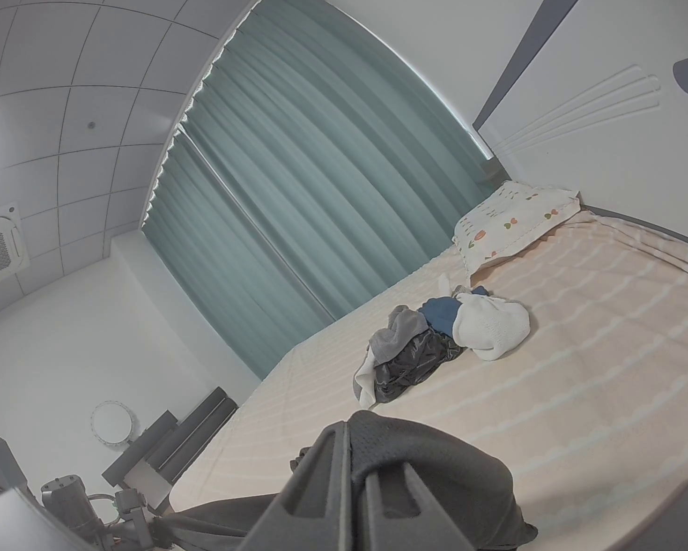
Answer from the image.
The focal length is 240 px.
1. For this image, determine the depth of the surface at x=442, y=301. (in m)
0.56 metres
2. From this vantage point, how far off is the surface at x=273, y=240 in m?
2.13 metres
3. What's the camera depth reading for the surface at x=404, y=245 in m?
1.76 metres
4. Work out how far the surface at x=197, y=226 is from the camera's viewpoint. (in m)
2.40 metres
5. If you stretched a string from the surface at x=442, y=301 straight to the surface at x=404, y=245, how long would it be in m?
1.25 metres
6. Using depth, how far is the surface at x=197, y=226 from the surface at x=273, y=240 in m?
1.03 metres
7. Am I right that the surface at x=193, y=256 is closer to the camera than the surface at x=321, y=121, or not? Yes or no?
No
